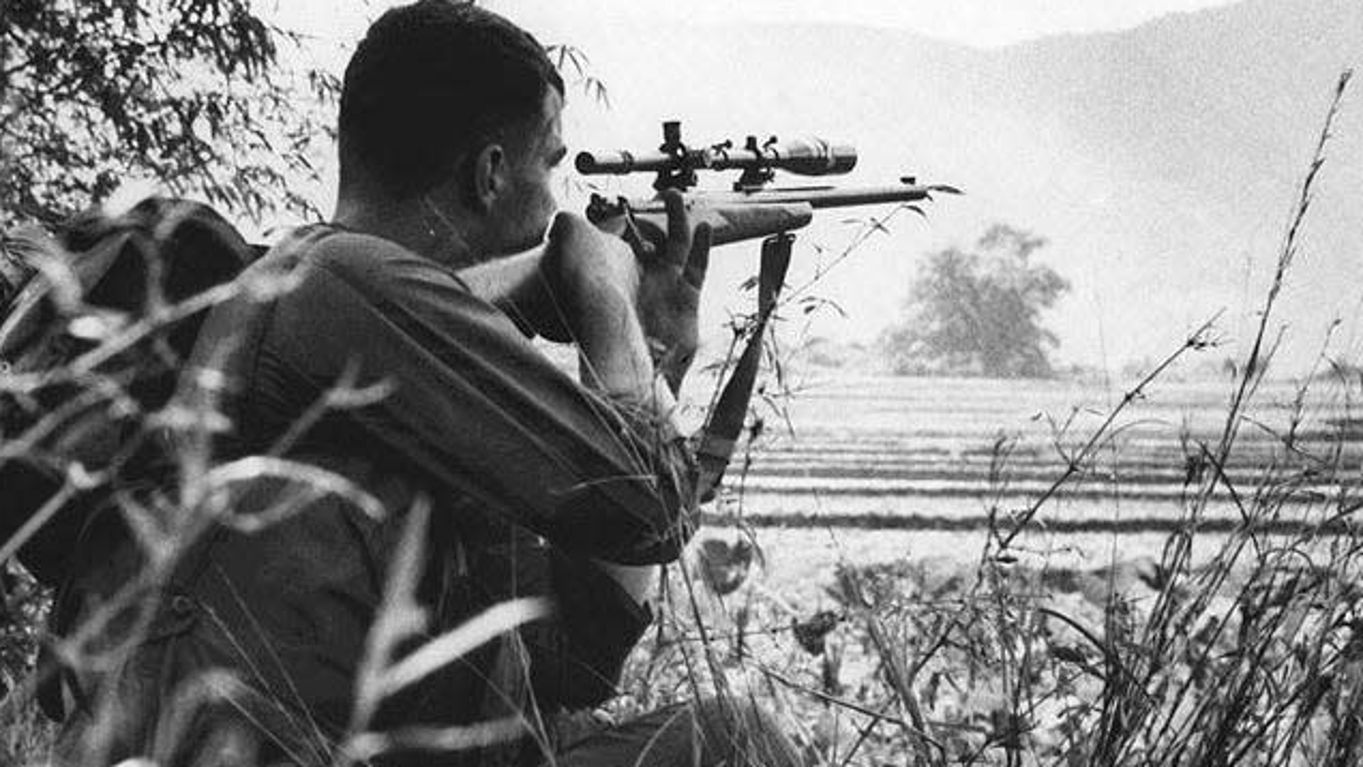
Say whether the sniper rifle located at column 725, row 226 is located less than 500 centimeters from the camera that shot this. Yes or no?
yes

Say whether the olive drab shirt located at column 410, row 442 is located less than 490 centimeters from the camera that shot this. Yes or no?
yes

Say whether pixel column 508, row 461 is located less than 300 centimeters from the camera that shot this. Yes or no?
yes

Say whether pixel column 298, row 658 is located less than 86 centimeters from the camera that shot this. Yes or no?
no

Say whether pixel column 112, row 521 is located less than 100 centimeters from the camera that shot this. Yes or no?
no

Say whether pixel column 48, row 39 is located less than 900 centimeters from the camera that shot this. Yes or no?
yes

